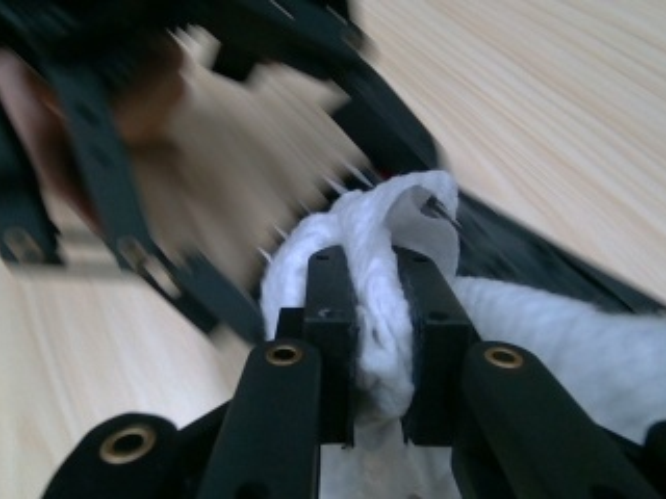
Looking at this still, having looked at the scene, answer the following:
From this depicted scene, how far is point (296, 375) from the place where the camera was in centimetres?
6.2

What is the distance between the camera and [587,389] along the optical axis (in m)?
0.089

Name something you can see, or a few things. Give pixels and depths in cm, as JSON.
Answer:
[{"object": "white wipe", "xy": [381, 258], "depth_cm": 8.6}]

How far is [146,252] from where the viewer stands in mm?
104

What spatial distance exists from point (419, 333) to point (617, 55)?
0.208m

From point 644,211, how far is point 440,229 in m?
0.113

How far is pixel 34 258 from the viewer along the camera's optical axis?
98 mm

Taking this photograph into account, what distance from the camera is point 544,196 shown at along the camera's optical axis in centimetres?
17.4

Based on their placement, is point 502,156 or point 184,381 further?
point 502,156

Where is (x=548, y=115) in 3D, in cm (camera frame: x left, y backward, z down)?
(-9.2, -19.6, -5.8)

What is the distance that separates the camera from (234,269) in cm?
17.3

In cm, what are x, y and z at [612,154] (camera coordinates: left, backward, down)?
(-11.0, -18.0, -3.7)

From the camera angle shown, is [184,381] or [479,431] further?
[184,381]

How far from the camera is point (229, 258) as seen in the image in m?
0.175

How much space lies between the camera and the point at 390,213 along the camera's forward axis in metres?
0.092

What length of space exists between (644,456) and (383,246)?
0.166 feet

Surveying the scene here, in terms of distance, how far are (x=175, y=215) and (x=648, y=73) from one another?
0.706ft

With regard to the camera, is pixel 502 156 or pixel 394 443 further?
pixel 502 156
